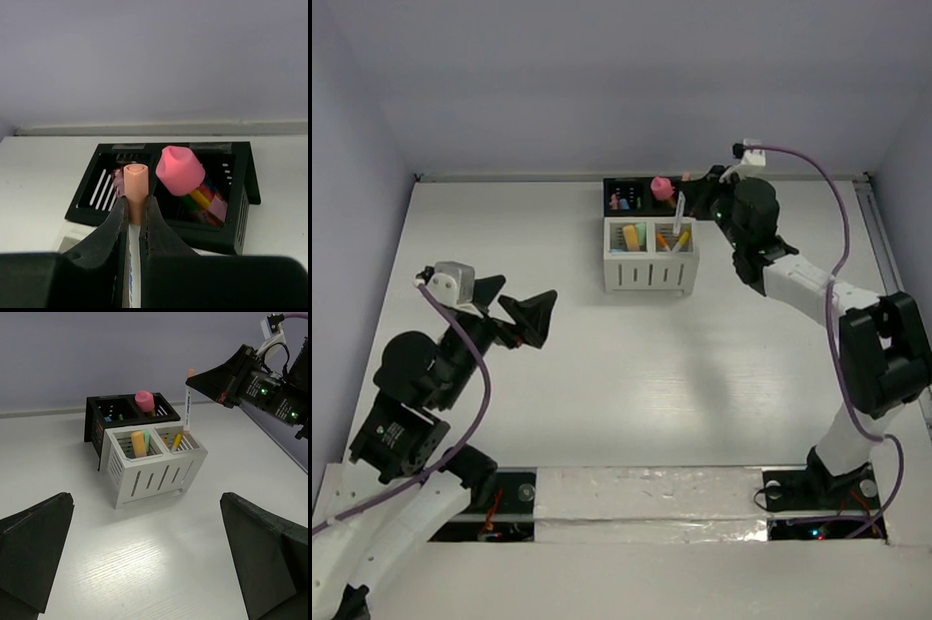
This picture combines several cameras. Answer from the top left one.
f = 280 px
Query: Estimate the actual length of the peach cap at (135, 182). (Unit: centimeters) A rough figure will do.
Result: 3
